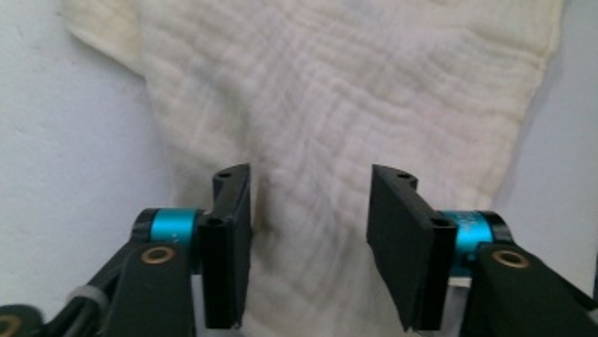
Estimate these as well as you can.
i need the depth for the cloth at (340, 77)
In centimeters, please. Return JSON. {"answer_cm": 14.4}
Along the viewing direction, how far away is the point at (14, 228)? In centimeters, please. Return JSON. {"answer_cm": 10.5}
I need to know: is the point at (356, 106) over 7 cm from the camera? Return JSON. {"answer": true}
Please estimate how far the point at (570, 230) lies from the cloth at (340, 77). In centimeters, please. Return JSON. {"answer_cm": 9.5}
